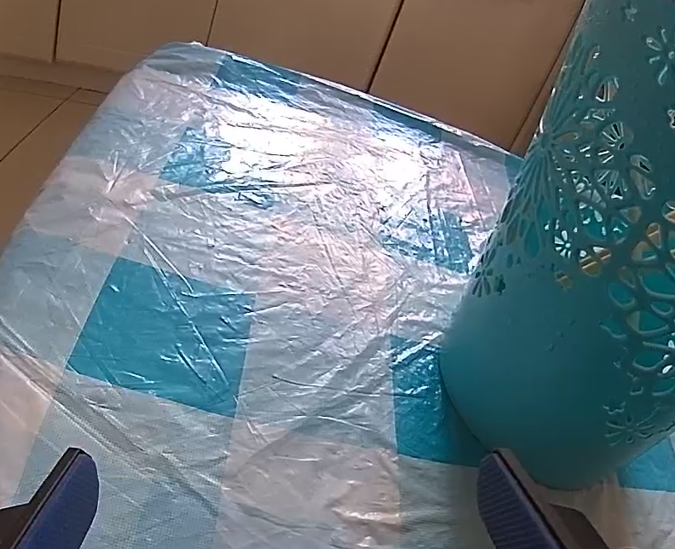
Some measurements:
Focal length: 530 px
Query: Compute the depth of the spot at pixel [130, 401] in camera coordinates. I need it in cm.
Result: ~15 cm
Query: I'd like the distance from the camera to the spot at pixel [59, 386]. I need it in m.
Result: ~0.14 m
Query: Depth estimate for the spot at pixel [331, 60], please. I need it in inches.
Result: ~43 in
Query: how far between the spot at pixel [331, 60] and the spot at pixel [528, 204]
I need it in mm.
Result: ~1026 mm
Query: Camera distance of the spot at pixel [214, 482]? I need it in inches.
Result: ~5 in
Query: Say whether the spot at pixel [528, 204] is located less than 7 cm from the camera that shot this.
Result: no
